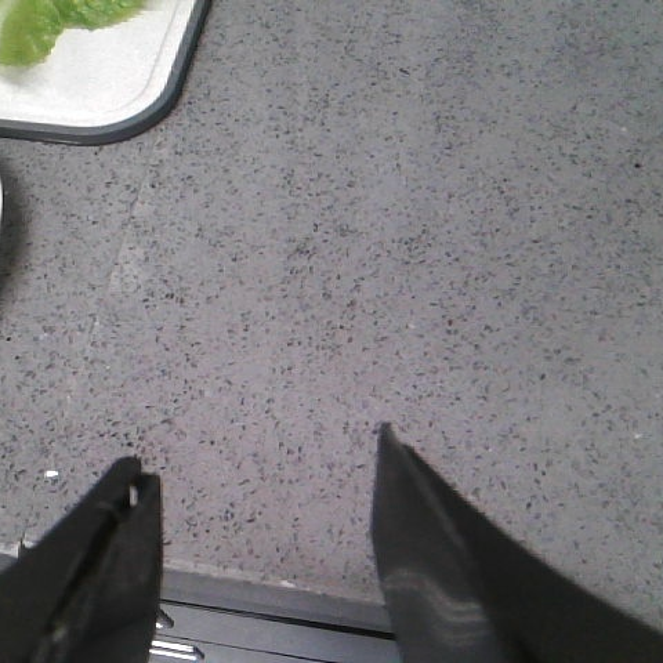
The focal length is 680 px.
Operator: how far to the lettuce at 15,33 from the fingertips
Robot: My estimate: 32.8 centimetres.
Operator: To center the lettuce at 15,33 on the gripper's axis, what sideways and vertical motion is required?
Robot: It's 12.8 centimetres to the left and 8.3 centimetres up in the gripper's frame.
